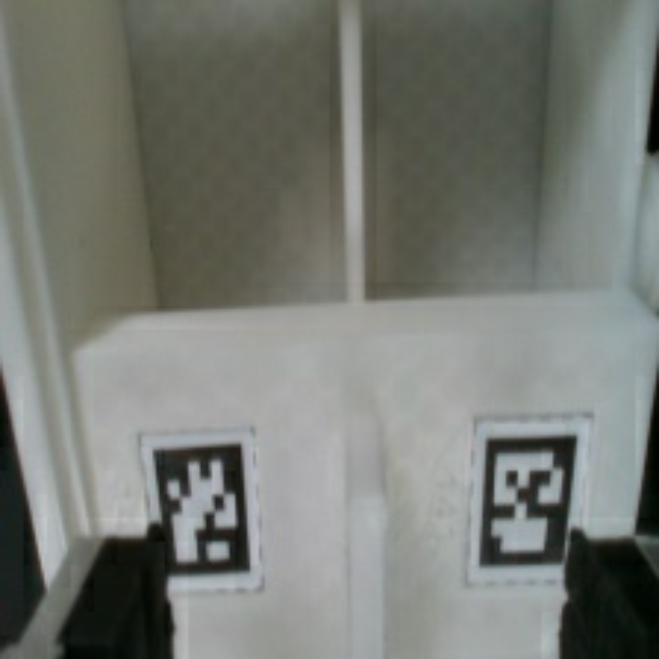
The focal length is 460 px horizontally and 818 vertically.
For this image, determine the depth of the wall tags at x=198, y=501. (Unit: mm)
Close to 102 mm.
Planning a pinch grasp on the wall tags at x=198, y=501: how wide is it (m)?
Close to 0.023 m.
